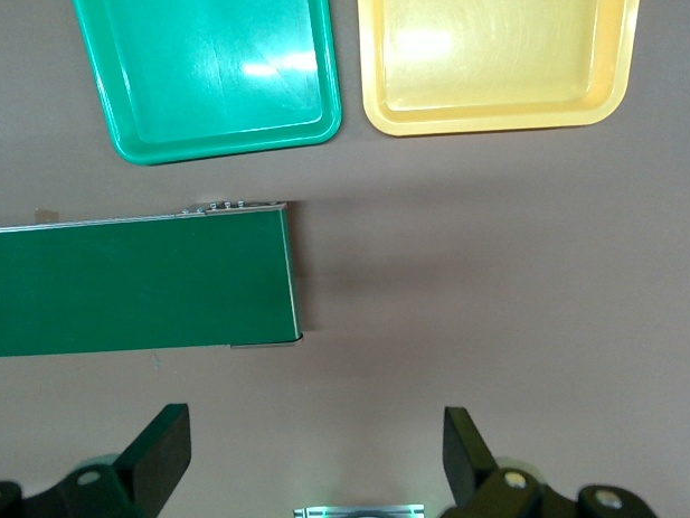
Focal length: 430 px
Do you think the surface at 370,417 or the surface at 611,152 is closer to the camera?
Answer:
surface at 611,152
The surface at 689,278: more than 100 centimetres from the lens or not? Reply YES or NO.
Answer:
NO
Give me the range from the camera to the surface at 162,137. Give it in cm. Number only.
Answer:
49.0
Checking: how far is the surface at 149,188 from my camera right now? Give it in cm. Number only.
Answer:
51.1
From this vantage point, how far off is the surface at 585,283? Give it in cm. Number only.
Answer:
52.2
